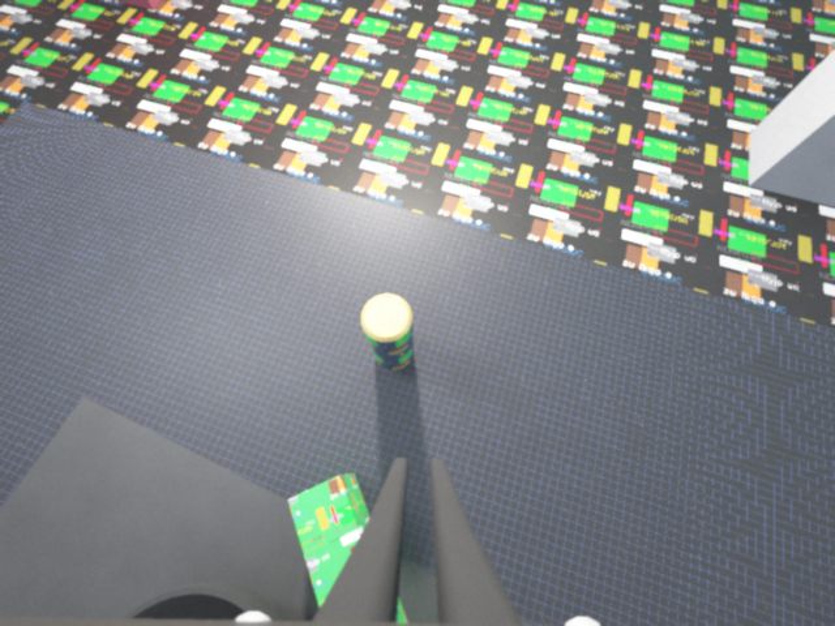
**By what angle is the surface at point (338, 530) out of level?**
Approx. 0 deg.

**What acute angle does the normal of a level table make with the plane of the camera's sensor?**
Approx. 69 deg.

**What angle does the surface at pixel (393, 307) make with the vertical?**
Approx. 89 deg.

